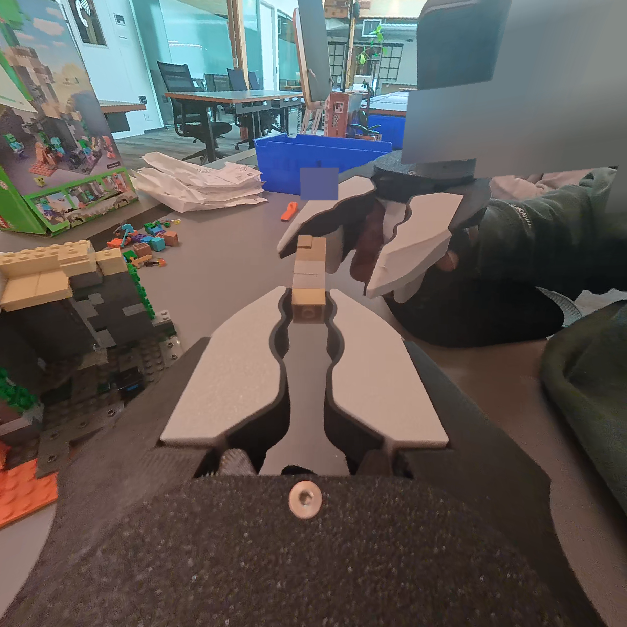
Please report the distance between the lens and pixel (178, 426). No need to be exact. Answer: Depth: 6cm.
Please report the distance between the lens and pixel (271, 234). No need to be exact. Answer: Depth: 45cm.
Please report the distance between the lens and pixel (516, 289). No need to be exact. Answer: Depth: 32cm.
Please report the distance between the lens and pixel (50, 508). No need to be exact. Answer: Depth: 16cm.
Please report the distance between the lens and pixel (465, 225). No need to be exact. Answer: Depth: 15cm.
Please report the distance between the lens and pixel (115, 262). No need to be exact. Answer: Depth: 21cm.
